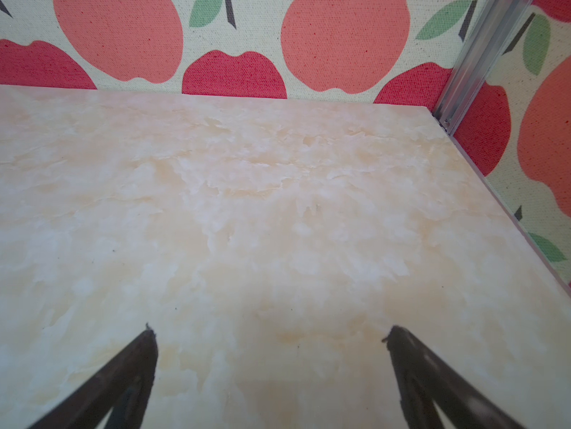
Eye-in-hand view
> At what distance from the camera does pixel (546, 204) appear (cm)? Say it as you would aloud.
twenty-eight centimetres
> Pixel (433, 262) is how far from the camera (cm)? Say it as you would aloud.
twenty-one centimetres
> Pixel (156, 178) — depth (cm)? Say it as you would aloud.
twenty-five centimetres
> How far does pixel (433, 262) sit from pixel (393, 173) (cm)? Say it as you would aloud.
eleven centimetres
